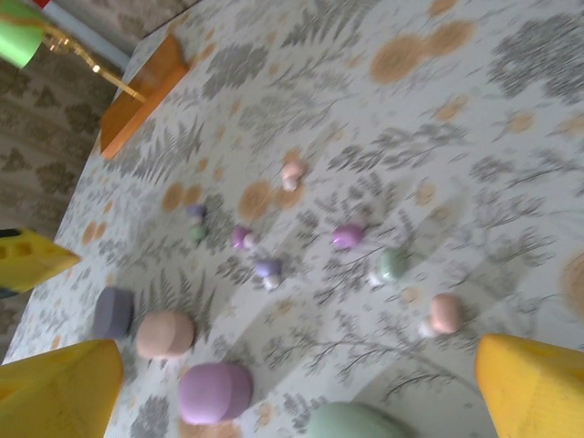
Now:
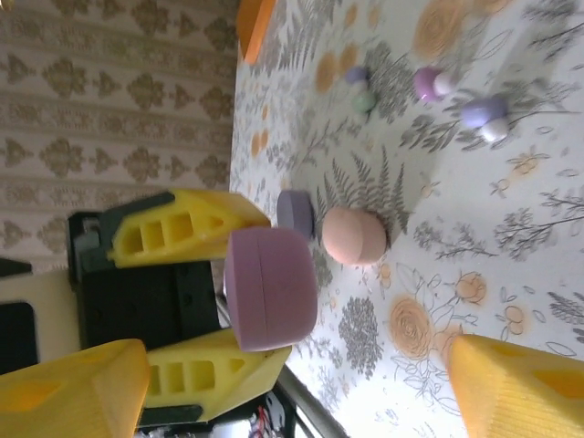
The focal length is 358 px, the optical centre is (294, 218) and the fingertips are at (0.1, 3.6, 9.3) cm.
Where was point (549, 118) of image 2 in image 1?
[299, 282]
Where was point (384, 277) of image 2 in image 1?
[183, 379]
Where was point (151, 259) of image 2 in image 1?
out of view
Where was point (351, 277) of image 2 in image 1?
[155, 377]
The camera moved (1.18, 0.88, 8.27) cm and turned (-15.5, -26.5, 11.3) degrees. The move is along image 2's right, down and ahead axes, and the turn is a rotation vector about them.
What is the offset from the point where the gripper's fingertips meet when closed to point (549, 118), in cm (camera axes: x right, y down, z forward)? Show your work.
Same point in image 1: (299, 282)
Lens distortion: small
Without the rotation = (299, 282) rotated by (15.5, 26.5, -11.3) degrees = (482, 165)
Disparity in x = 482 - 549 = -67 px
Pixels from centre = 482 - 294 = 188 px
Depth = (focal length · move right - pixels from centre · move ahead) / disparity = (358 · 1.18 - 188 · 8.27) / (-67) = (422.44 - 1554.76) / (-67) = -1132.32 / (-67) = 16.9 cm
Right of the camera ≈ 12.2 cm
Down from the camera ≈ -4.8 cm
Offset = (right, down, depth) - fingertips = (12.2, -4.8, 16.9) - (0.1, 3.6, 9.3) = (12.1, -8.4, 7.6) cm
Between the fingers? no
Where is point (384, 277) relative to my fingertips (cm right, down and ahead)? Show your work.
Same point in image 1: (183, 379)
Lens distortion: small
Without the rotation = (183, 379) rotated by (15.5, 26.5, -11.3) degrees = (376, 271)
Disparity in x = 376 - 384 = -8 px, too small to triangulate
Depth ≈ 26.1 cm
Right of the camera = (x - centre x) · depth / focal length = (384 - 294) · 26.1 / 358 = 6.6 cm
Down from the camera = (y - centre y) · depth / focal length = (277 - 218) · 26.1 / 358 = 4.3 cm
Offset = (right, down, depth) - fingertips = (6.6, 4.3, 26.1) - (0.1, 3.6, 9.3) = (6.5, 0.7, 16.8) cm
Between the fingers? no
